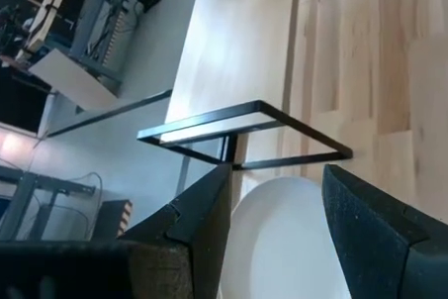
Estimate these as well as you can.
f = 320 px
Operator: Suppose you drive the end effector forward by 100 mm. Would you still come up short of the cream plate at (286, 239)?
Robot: yes
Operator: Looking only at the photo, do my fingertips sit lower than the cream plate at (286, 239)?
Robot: no
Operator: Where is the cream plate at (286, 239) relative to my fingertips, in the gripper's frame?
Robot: right 33 mm, down 224 mm, forward 240 mm
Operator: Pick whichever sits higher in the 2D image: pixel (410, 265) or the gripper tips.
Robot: the gripper tips
